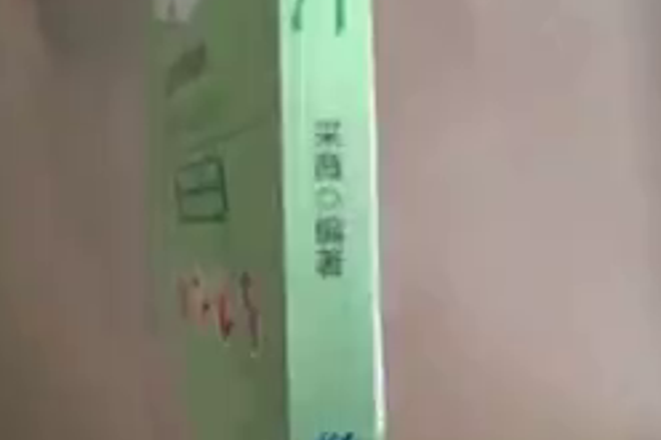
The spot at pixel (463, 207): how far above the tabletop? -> around 0 centimetres
